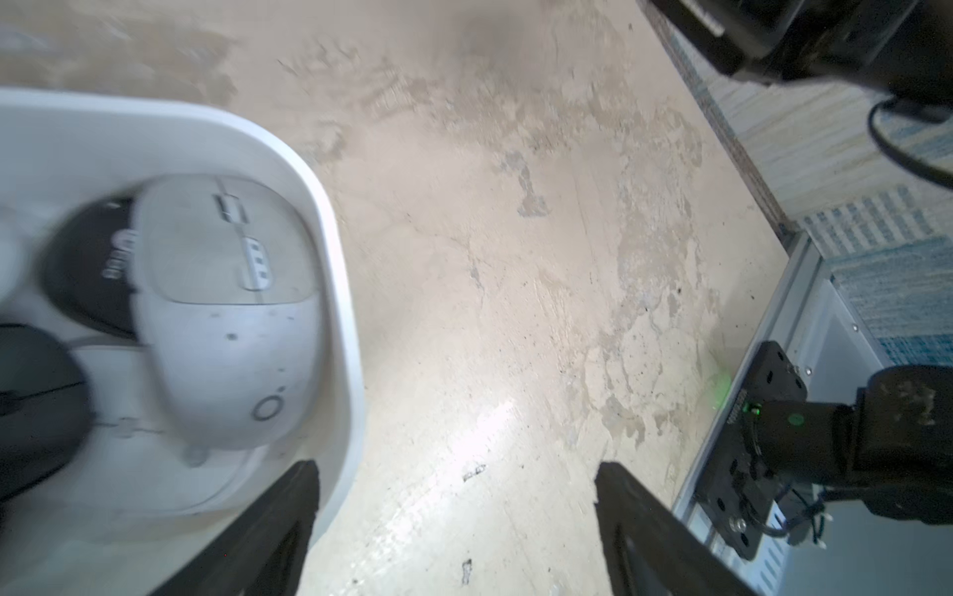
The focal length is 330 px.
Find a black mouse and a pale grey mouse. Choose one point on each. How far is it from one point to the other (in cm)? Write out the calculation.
Black mouse: pixel (88, 269), depth ≈ 12.7 cm
Pale grey mouse: pixel (227, 320), depth ≈ 12.1 cm
Gap across the image ≈ 6.0 cm
Depth gap = 12.7 - 12.1 = 0.6 cm
Straight-line distance = √(gap across the image² + depth gap²) = √(6.0² + 0.6²) = 6.0 cm
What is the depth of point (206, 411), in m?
0.119
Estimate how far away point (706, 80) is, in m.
0.441
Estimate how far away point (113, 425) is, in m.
0.125
